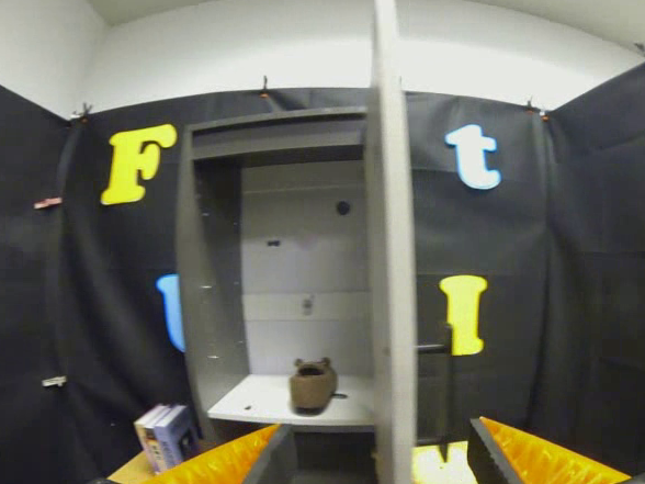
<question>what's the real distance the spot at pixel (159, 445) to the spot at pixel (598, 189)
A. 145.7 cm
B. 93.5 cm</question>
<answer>A. 145.7 cm</answer>
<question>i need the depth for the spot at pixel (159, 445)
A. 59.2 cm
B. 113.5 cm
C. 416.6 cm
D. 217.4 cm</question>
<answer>A. 59.2 cm</answer>
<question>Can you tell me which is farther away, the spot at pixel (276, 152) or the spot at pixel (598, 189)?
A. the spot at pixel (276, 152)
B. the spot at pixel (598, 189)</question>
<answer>B. the spot at pixel (598, 189)</answer>
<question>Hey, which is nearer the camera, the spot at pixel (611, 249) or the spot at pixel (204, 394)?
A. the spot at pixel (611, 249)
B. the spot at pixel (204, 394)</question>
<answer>B. the spot at pixel (204, 394)</answer>
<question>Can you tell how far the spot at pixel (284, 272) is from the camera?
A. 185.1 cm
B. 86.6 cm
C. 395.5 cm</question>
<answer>B. 86.6 cm</answer>
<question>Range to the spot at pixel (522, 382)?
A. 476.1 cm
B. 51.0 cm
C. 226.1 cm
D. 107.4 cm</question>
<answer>D. 107.4 cm</answer>
